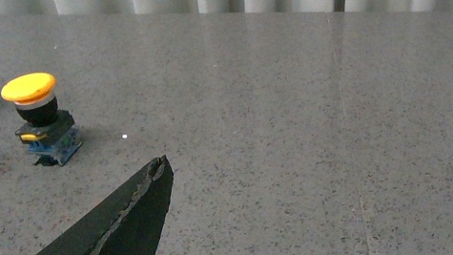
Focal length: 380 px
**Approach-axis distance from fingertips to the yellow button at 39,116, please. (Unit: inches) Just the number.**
6.9

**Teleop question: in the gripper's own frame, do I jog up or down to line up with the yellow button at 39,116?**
down

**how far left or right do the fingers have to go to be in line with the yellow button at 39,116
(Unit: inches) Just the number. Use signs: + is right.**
-8.1

